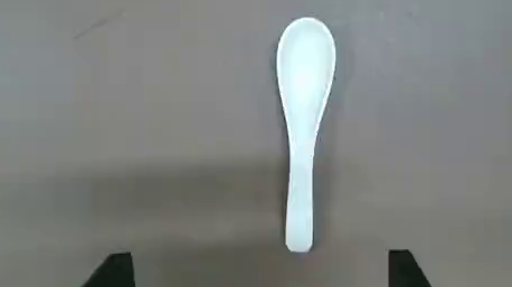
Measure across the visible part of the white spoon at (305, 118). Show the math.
Physical span ~ 14.4 cm
Endpoints: (305, 18), (305, 251)
Apparent span = 251 - 18 = 233 px
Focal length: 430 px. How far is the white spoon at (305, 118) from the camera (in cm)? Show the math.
Distance from the camera = focal length * physical span / apparent span = 430 * 14.4 / 233 = 26.6 cm
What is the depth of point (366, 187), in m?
0.28
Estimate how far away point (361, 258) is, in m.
0.28
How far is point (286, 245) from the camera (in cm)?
27.1
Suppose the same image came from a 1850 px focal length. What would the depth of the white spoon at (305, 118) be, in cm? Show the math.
Distance from the camera = focal length * physical span / apparent span = 1850 * 14.4 / 233 = 114.3 cm
